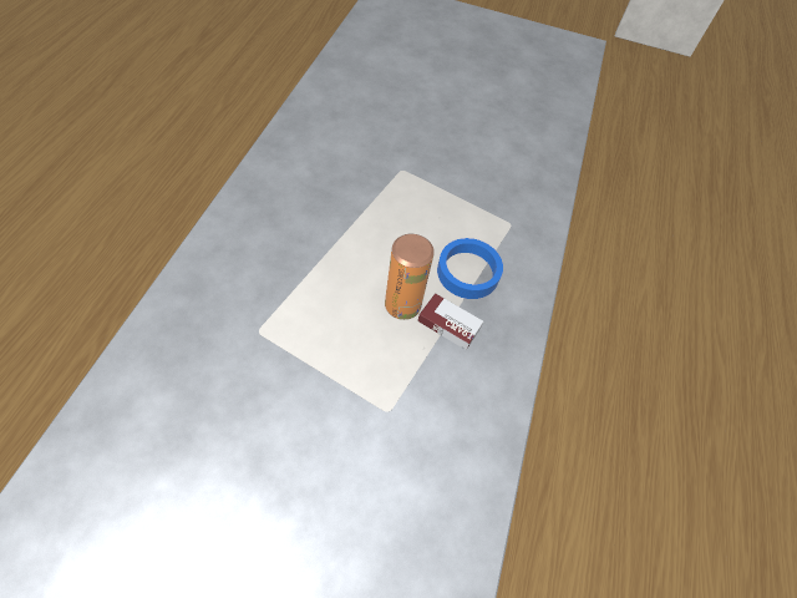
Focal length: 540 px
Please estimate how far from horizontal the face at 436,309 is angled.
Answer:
0 deg
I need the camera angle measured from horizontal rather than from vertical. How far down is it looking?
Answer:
57 deg
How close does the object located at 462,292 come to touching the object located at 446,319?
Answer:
0.03 m
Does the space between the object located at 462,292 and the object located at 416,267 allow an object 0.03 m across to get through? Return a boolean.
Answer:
true
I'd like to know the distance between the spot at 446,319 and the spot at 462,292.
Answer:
0.06 m
